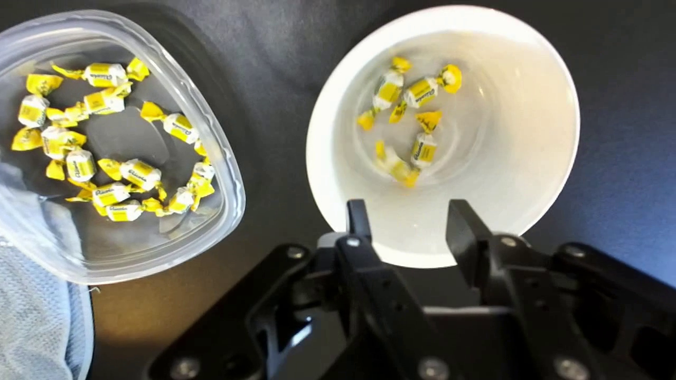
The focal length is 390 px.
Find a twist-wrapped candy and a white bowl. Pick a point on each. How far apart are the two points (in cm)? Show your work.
Twist-wrapped candy: pixel (421, 91), depth ≈ 26.9 cm
White bowl: pixel (508, 130), depth ≈ 27.0 cm
Difference in the image plane ≈ 6.7 cm
Depth difference = 27.0 - 26.9 = 0.1 cm
Total distance = √(difference in the image plane² + depth difference²) = √(6.7² + 0.1²) = 6.7 cm
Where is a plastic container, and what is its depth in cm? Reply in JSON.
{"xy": [128, 249], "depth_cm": 33.8}
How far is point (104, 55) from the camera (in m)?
0.27
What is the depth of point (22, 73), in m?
0.28
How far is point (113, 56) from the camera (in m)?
0.27
